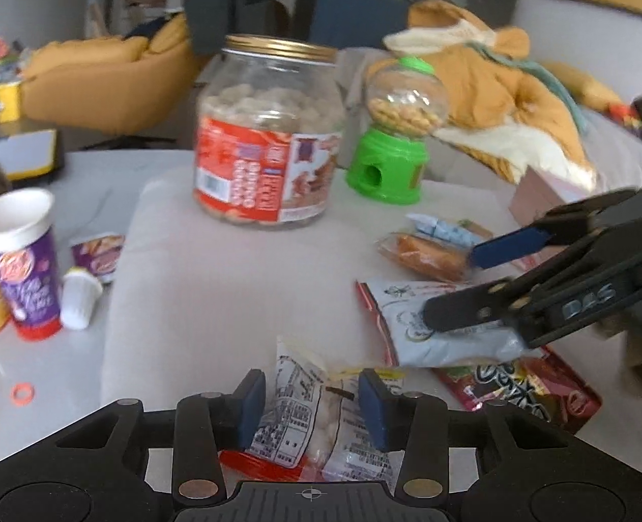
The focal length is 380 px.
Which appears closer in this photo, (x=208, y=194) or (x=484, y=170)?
(x=208, y=194)

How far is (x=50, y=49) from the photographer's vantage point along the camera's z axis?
0.952m

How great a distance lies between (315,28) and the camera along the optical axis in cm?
130.9

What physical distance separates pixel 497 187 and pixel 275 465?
2.765 ft

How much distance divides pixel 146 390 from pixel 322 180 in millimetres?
201

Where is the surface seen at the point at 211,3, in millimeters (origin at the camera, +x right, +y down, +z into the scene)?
(-341, -838, 990)

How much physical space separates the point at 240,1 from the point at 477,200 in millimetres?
1094

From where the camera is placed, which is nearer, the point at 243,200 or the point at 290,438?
the point at 290,438

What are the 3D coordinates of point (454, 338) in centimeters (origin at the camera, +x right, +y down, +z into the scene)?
(6.9, 3.9, 18.4)

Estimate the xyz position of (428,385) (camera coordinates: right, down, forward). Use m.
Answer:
(0.057, 0.066, 0.190)

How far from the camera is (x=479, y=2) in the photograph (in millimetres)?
1556

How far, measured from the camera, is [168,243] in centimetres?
25.1

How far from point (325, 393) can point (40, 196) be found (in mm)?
304

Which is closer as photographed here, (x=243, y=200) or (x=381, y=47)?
(x=243, y=200)

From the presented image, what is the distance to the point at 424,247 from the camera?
263 millimetres

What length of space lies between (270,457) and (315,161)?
0.688ft

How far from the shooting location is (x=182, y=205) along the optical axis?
11.67 inches

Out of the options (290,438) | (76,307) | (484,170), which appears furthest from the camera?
(484,170)

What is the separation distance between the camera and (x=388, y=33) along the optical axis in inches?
54.06

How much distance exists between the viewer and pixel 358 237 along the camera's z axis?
1.011 ft

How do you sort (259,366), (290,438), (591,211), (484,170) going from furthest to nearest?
(484,170) → (591,211) → (259,366) → (290,438)

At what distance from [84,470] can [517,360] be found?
0.213 m

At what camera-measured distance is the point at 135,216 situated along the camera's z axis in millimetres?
281
